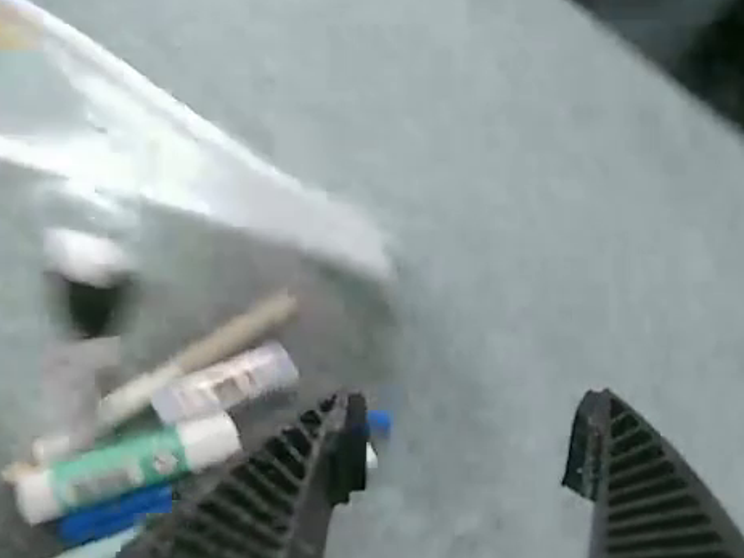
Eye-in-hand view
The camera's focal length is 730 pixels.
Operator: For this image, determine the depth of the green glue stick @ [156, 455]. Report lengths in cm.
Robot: 29.1 cm
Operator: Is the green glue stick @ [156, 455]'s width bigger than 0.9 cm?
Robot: yes
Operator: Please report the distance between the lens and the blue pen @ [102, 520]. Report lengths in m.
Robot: 0.279 m
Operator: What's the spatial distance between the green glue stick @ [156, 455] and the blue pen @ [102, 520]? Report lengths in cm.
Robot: 3.0 cm
